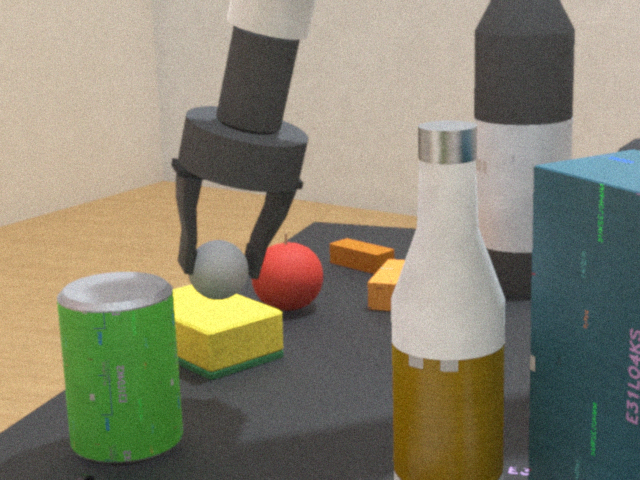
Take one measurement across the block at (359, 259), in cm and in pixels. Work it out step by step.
Real size: about 2.8 cm
Edges: (357, 269), (364, 242)
Size in pixels = sqrt((364 - 357)^2 + (269 - 242)^2) = 28 px
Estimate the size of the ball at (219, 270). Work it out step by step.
Real size: about 4.1 cm
Edges: (210, 298), (229, 242)
Size in pixels = sqrt((229 - 210)^2 + (298 - 242)^2) = 59 px
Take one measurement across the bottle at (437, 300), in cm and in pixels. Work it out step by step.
Real size: about 5.9 cm
Edges: (391, 300), (504, 300)
Size in pixels = 504 - 391 = 113 px
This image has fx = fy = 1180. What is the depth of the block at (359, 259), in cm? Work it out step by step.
Depth = focal length * real size / size in pixels = 1180 * 2.8 / 28 = 118.0 cm
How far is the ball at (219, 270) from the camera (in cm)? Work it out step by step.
Depth = focal length * real size / size in pixels = 1180 * 4.1 / 59 = 82.0 cm
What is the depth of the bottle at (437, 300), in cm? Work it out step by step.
Depth = focal length * real size / size in pixels = 1180 * 5.9 / 113 = 61.6 cm
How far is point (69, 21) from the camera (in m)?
5.170
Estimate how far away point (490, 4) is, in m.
1.032
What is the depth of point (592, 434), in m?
0.591
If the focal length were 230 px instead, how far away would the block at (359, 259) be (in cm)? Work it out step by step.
Depth = focal length * real size / size in pixels = 230 * 2.8 / 28 = 23.0 cm
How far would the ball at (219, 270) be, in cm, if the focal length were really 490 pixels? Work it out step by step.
Depth = focal length * real size / size in pixels = 490 * 4.1 / 59 = 34.1 cm
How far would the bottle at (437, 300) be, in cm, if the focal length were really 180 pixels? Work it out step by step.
Depth = focal length * real size / size in pixels = 180 * 5.9 / 113 = 9.4 cm
